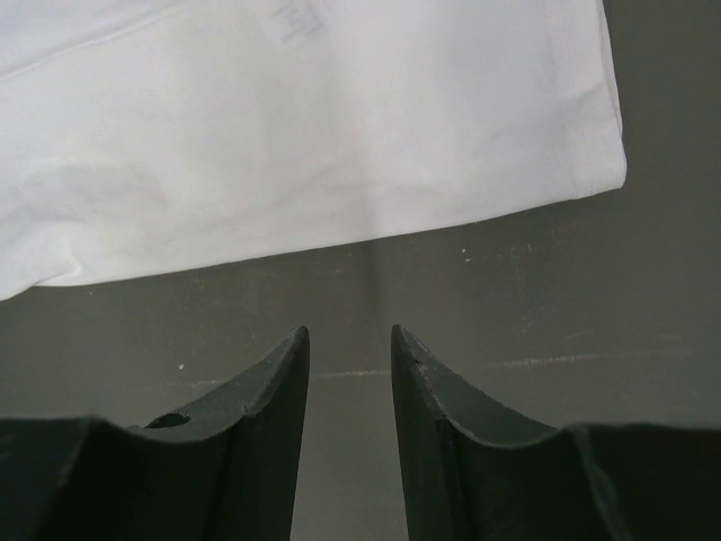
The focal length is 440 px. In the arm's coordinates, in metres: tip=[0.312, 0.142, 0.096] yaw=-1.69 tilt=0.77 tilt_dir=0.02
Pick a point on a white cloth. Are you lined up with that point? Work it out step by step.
White cloth: pixel (178, 134)
Going straight down, the gripper lands at: (373, 295)
Offset right in the picture ≈ -0.102 m
Offset up in the picture ≈ 0.083 m
Picture right, in the arm's axes = (cos(yaw), sin(yaw)) = (cos(-1.69), sin(-1.69)) = (-0.119, -0.993)
Picture up, in the arm's axes = (-sin(yaw), cos(yaw)) = (0.993, -0.119)
Move = offset right × picture right + offset up × picture up = -0.102 × (-0.119, -0.993) + 0.083 × (0.993, -0.119) = (0.095, 0.091) m
Target = tip + move = (0.312, 0.142) + (0.095, 0.091) = (0.407, 0.233) m
Distance to move = √(0.095² + 0.091²) = 0.132 m
Lined up (within 0.02 m)? 0.132 ≥ 0.02, so no
